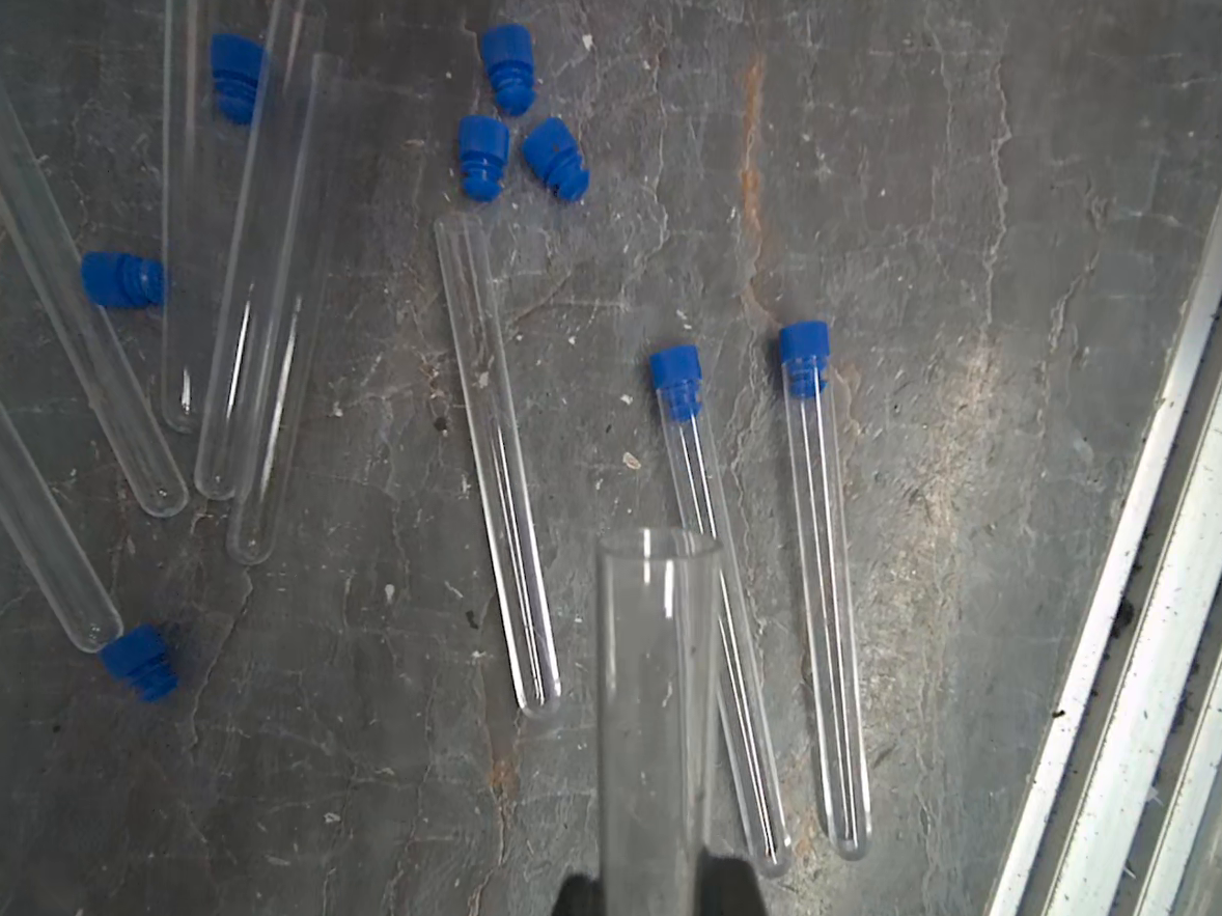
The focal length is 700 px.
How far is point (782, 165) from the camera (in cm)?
22.9
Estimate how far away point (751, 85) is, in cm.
22.9
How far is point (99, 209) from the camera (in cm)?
22.4
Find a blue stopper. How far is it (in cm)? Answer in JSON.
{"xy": [503, 46], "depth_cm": 21.9}
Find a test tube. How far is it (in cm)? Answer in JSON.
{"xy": [675, 366], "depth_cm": 21.7}
